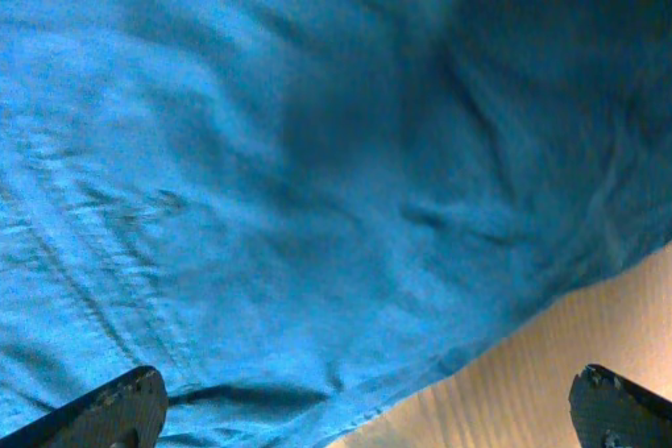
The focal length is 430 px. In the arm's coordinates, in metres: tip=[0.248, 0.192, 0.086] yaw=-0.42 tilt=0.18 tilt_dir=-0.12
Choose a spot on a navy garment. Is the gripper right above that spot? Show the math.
Navy garment: at (283, 191)
Where the gripper would land: (335, 247)
Gap right in the image ≈ -0.018 m
Gap up in the image ≈ 0.024 m
Image right, in the arm's axes = (cos(yaw), sin(yaw)) = (cos(-0.42), sin(-0.42)) = (0.913, -0.408)
Image up, in the arm's axes = (-sin(yaw), cos(yaw)) = (0.408, 0.913)
Move = gap right × image right + gap up × image up = -0.018 × (0.913, -0.408) + 0.024 × (0.408, 0.913) = (-0.007, 0.029) m
Target = tip + move = (0.248, 0.192) + (-0.007, 0.029) = (0.241, 0.221) m
Distance to move = √((-0.007)² + 0.029²) = 0.030 m
Lined up (within 0.02 m)? 0.030 ≥ 0.02, so no
